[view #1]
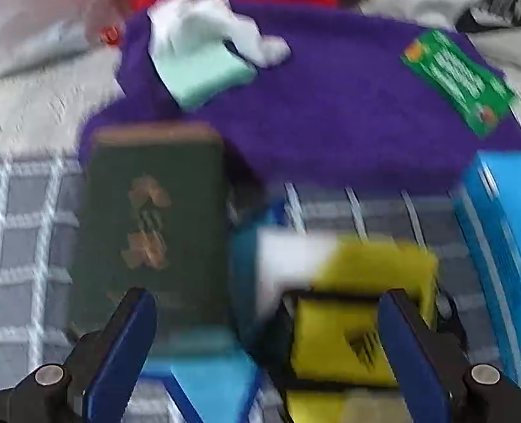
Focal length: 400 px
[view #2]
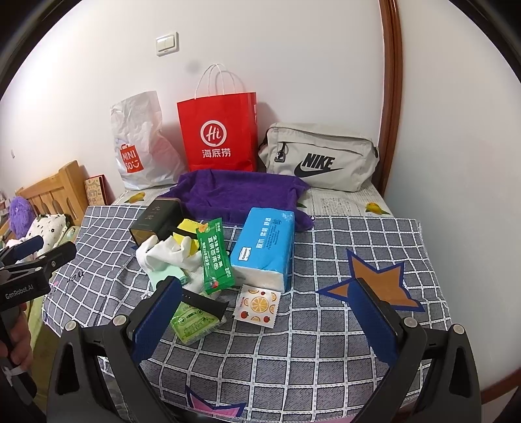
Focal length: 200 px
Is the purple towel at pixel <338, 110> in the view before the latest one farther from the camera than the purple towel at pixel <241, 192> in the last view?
no
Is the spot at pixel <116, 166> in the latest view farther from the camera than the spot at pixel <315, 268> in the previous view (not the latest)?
yes
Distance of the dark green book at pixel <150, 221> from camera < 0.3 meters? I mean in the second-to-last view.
yes
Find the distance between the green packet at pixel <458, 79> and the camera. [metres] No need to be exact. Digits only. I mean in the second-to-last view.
0.34
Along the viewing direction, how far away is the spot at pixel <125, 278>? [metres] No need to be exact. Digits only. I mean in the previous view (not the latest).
0.17
